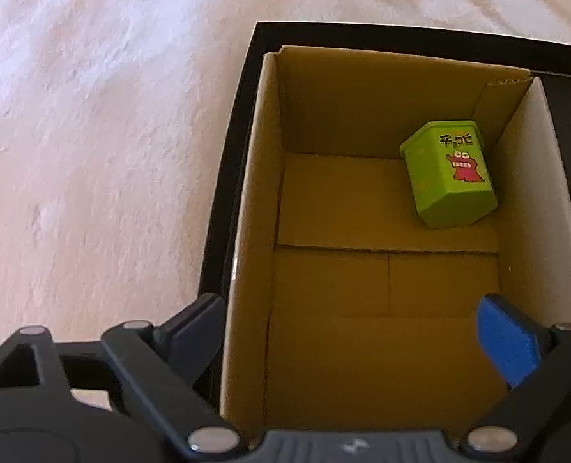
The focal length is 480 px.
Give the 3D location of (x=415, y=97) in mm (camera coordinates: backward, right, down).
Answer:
(-253, 72, -75)

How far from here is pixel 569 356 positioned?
0.08 metres

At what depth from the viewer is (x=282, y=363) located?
25.5cm

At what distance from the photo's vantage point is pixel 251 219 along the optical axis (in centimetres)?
21.1

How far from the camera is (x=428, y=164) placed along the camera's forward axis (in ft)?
0.84

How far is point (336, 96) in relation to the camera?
0.857 feet

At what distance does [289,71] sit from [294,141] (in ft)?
0.19

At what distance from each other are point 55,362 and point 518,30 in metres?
0.44

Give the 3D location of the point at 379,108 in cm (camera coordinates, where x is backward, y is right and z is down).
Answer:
(-26.5, 5.3, -7.1)

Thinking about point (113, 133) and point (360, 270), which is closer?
point (360, 270)

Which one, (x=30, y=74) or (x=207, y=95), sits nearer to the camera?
(x=207, y=95)

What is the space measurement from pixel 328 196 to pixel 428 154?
2.71 inches

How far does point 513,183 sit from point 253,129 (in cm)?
15.0

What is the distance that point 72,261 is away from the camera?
11.92 inches

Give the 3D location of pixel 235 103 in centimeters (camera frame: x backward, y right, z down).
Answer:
(-31.1, -3.5, -8.5)

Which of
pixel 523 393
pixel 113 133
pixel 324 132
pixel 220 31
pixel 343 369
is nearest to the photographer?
pixel 523 393

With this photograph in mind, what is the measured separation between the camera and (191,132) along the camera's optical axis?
0.34 metres

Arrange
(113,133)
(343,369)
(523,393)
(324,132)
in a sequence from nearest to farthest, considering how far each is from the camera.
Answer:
(523,393) < (343,369) < (324,132) < (113,133)

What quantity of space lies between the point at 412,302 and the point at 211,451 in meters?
0.22

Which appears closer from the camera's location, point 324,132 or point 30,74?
point 324,132

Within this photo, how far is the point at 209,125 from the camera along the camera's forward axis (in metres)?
0.34

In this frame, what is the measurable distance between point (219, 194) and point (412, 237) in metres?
0.12

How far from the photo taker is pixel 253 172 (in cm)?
21.2
